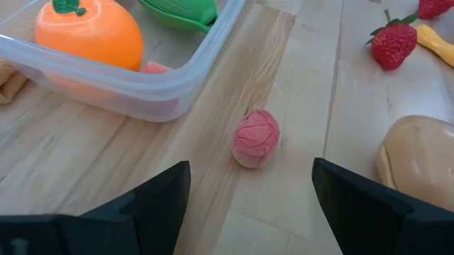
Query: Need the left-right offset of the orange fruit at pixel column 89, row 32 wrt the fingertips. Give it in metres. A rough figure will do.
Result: 0.08 metres to the left
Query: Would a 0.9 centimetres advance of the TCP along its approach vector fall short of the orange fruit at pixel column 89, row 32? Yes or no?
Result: yes
